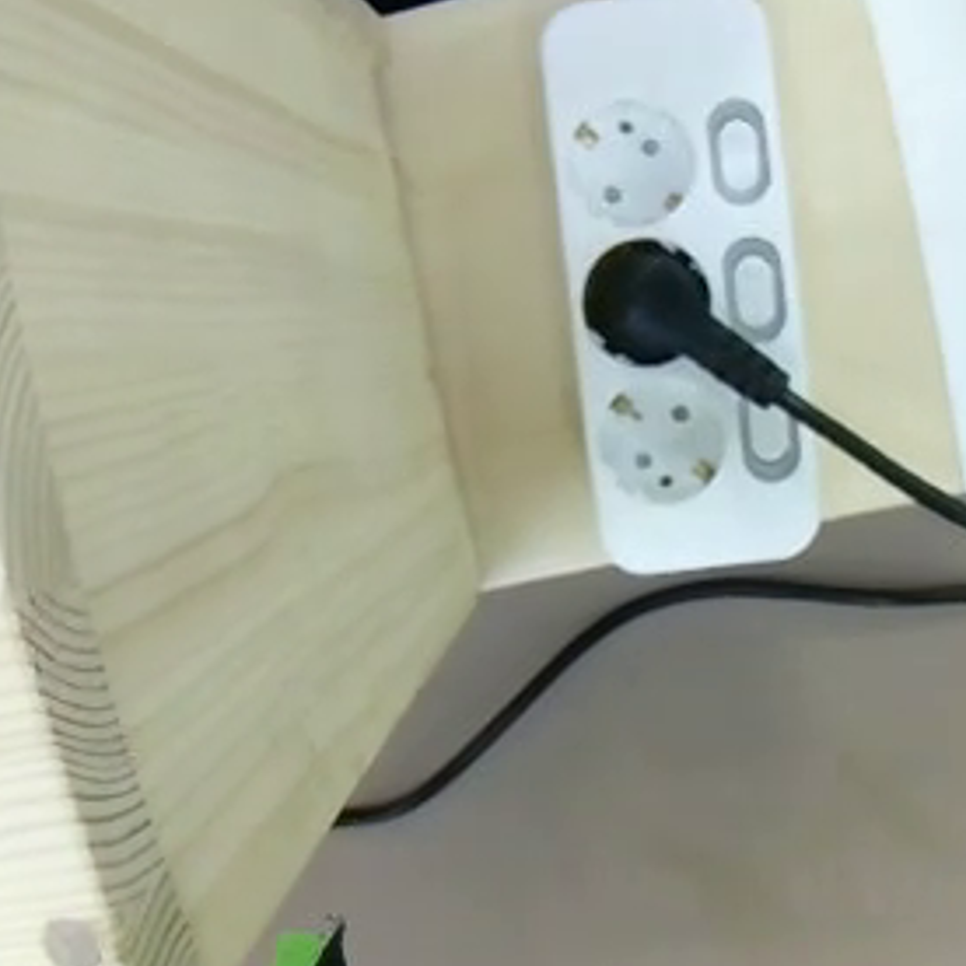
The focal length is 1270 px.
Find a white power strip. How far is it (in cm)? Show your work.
Pixel: (656, 71)
Edges: (562, 215), (788, 189)
Apparent size = √((788 - 562)² + (215 - 189)²) = 227 px
True size ≈ 6.8 cm
Distance = focal length · true size / apparent size = 1270 · 6.8 / 227 = 38.0 cm
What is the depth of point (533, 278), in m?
0.409
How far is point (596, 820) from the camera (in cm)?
50.4
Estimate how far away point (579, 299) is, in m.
0.375
